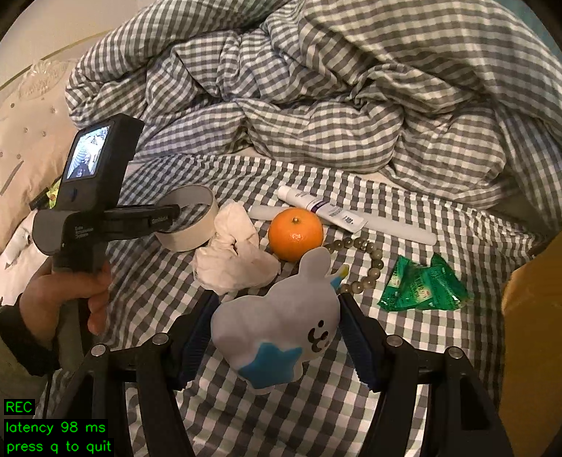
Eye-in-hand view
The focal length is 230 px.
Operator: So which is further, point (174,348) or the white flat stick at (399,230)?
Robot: white flat stick at (399,230)
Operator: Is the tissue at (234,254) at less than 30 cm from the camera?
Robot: Yes
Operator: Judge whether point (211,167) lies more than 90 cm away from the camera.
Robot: No
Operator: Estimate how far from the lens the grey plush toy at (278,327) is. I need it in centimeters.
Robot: 8.4
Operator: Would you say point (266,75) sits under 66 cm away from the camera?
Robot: Yes
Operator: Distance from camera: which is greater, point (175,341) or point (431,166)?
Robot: point (431,166)
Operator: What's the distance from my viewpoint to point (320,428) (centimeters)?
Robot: 11.7
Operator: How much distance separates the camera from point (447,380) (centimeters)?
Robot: 4.9
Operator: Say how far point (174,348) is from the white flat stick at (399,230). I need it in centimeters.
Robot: 25.3
